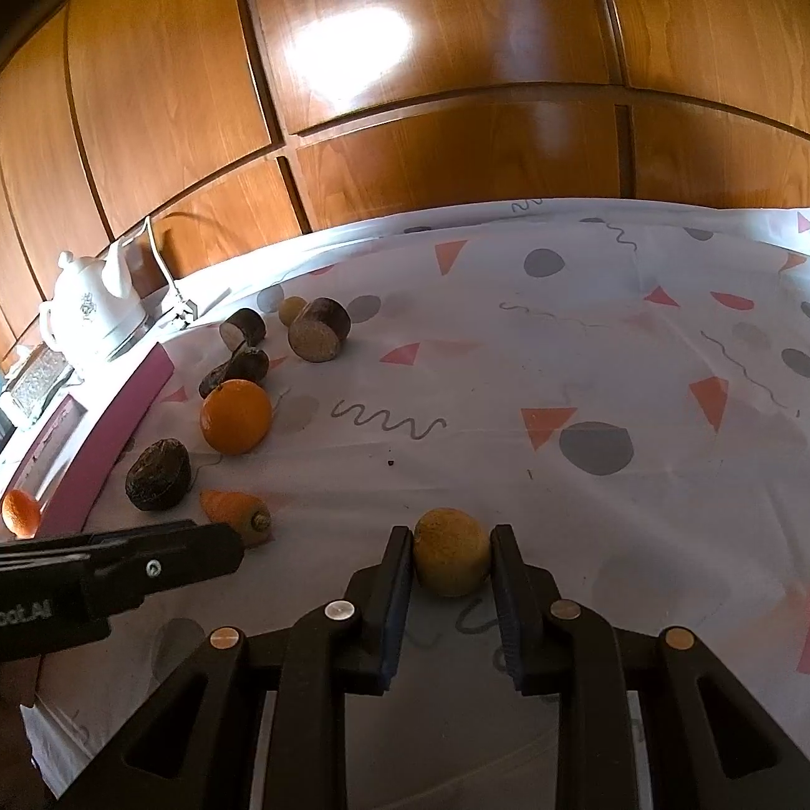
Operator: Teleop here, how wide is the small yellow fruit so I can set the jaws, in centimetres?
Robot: 2.2
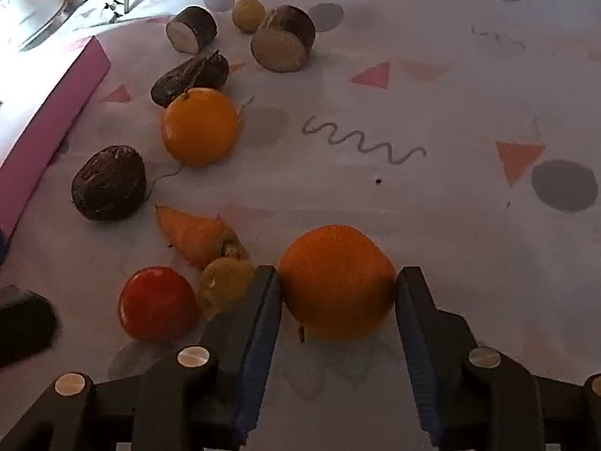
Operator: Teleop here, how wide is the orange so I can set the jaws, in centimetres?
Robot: 3.6
